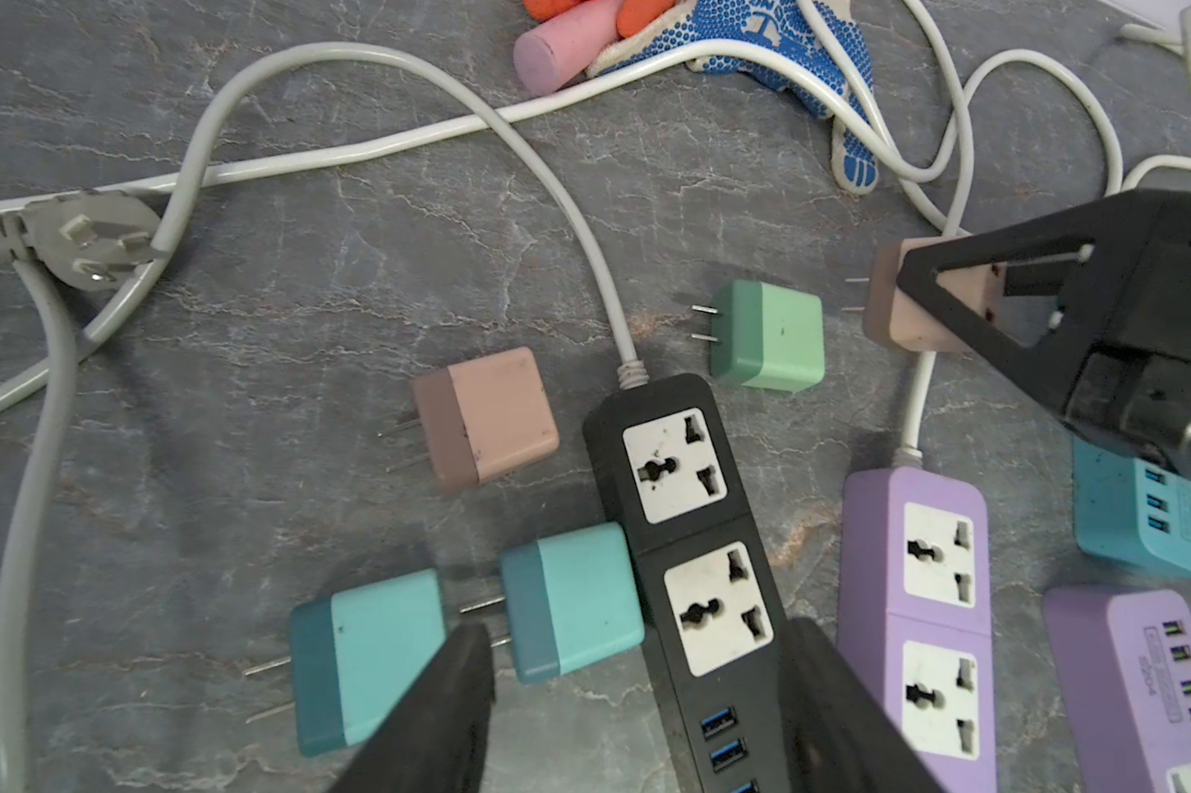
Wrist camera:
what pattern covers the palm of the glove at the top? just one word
dots
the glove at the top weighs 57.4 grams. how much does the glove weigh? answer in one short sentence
it weighs 57.4 grams.
What would you say the width of the boxy turquoise plug near x=572, y=602 is?
4.5 cm
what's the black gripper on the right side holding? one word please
plug
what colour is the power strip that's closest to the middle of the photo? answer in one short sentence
it's black.
Who is nearer to the camera, the pink plug near x=884, y=309 or the black power strip near x=687, y=522?
the black power strip
